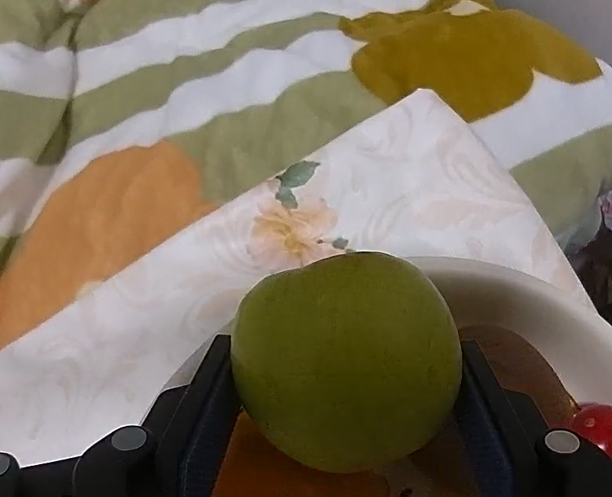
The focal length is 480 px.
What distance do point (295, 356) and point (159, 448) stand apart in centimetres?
3.1

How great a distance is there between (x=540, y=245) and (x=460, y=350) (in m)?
0.107

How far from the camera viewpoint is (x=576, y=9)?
55.5cm

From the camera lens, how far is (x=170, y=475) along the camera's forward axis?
0.074 m

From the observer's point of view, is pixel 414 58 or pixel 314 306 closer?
pixel 314 306

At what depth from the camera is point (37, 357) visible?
17.8cm

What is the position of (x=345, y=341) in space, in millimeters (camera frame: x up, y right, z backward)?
(-17, 7, -86)

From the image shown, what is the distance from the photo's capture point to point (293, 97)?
37.2 cm

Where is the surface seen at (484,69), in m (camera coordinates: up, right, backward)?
(0.145, 0.143, -0.352)

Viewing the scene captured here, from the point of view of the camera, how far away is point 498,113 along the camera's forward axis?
0.346 metres

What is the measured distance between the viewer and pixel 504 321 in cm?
15.5

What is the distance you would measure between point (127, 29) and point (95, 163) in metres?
0.202

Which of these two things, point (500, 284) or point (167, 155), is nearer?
point (500, 284)

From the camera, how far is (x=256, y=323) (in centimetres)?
9.5

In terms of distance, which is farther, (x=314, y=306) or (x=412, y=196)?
(x=412, y=196)

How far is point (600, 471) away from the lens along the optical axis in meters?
0.063

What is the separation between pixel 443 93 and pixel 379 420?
32.5 centimetres
